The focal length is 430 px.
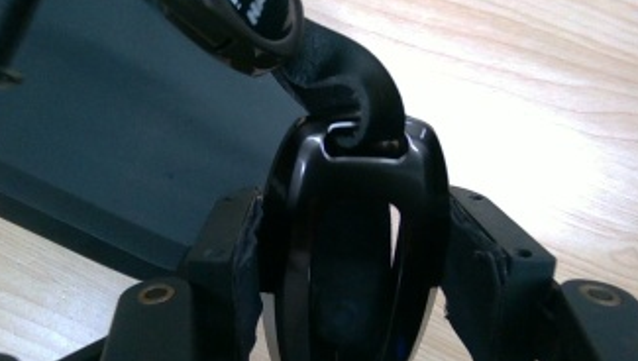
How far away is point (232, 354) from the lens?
74 mm

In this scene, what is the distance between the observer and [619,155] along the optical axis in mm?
236

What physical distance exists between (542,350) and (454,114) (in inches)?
7.15

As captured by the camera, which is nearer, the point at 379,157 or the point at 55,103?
the point at 379,157

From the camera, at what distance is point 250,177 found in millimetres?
236

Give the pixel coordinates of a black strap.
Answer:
(342, 81)

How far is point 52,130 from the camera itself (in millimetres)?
238

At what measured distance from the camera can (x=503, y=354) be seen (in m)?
0.075

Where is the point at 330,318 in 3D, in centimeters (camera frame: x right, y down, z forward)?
(0.3, 3.0, 9.3)

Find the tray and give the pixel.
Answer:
(110, 126)

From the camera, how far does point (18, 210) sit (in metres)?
0.237

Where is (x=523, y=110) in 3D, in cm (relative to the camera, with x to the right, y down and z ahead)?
(11.2, -3.8, 23.6)

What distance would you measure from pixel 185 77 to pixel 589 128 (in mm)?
224

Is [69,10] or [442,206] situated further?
[69,10]

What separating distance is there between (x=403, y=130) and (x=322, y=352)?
0.170 ft

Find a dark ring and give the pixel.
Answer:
(254, 4)

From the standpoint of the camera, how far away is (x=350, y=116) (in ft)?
0.287

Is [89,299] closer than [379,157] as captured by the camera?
No

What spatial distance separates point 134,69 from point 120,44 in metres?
0.016

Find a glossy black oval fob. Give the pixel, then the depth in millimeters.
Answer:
(352, 291), 91 millimeters

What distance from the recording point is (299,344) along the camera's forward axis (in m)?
0.092
